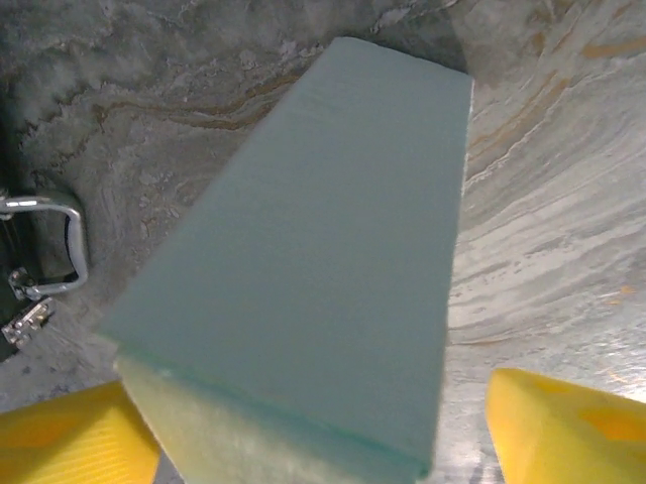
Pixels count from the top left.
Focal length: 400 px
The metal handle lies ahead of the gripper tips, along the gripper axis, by 12.4 centimetres.
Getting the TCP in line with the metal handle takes 14.5 centimetres to the left and 0.5 centimetres up.
